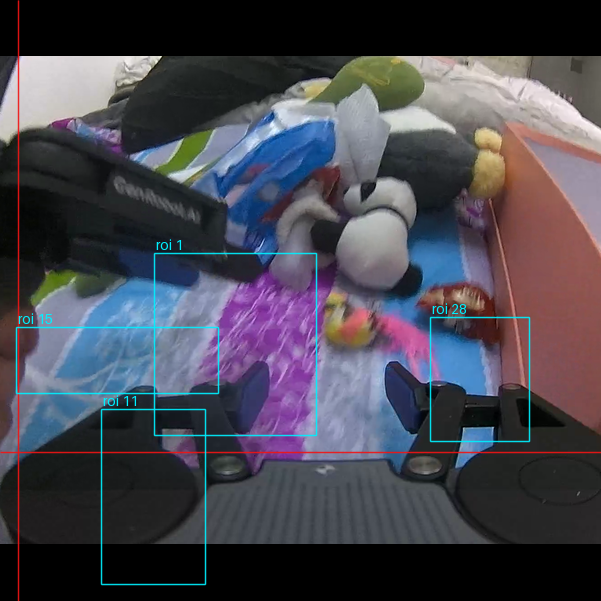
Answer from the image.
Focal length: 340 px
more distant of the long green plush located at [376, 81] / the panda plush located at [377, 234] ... the long green plush
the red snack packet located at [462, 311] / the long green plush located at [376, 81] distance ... 26.0 cm
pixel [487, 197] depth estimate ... 26.2 cm
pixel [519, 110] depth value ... 47.8 cm
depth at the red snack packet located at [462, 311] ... 21.6 cm
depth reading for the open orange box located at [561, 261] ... 13.6 cm
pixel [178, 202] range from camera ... 10.6 cm
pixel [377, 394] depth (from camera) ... 19.0 cm
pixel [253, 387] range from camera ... 10.7 cm
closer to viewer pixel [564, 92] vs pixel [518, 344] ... pixel [518, 344]
